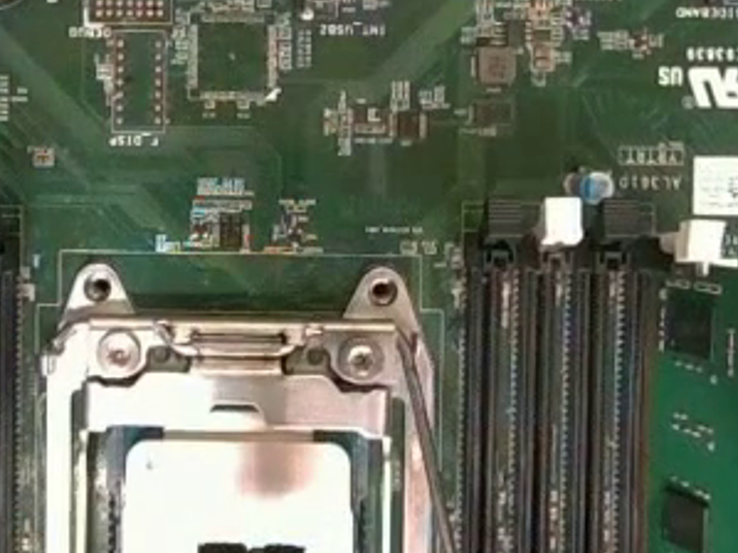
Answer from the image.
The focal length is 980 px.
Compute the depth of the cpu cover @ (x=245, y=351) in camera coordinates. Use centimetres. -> Along the camera's viewing axis, the cpu cover @ (x=245, y=351) is 19 cm out.
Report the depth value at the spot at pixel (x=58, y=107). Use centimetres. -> The spot at pixel (x=58, y=107) has a depth from the camera of 18 cm.
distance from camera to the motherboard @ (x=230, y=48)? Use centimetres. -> The motherboard @ (x=230, y=48) lies at roughly 19 cm from the camera.
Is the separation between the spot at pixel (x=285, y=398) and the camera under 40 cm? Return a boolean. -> true
